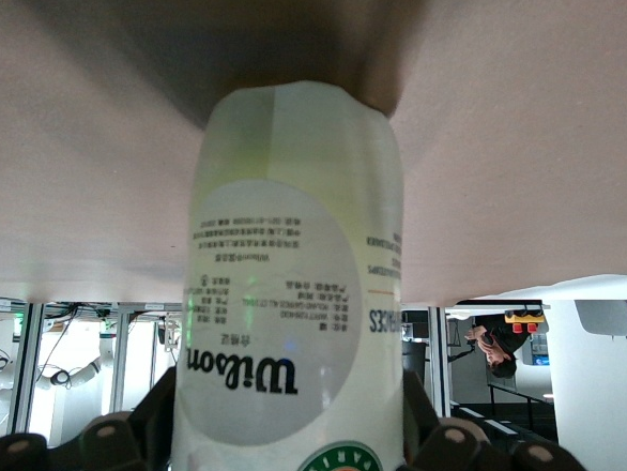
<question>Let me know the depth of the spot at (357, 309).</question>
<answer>It's about 0.118 meters away.</answer>
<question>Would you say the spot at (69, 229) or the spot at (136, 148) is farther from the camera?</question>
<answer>Probably the spot at (69, 229).</answer>
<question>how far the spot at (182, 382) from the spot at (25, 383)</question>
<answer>~1.325 meters</answer>
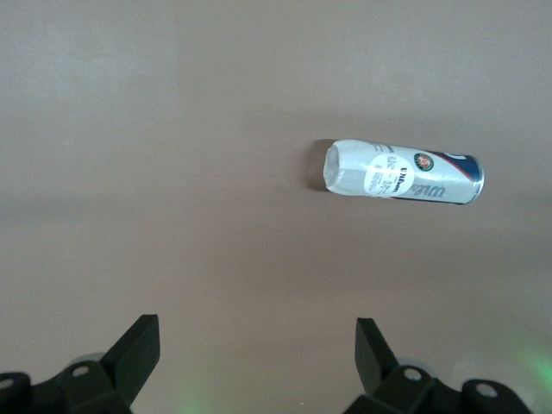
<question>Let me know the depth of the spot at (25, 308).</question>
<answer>It's about 0.485 meters away.</answer>
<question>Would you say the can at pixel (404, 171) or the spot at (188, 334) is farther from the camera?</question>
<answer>Probably the spot at (188, 334).</answer>
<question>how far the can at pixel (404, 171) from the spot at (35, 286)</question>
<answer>~0.538 meters</answer>
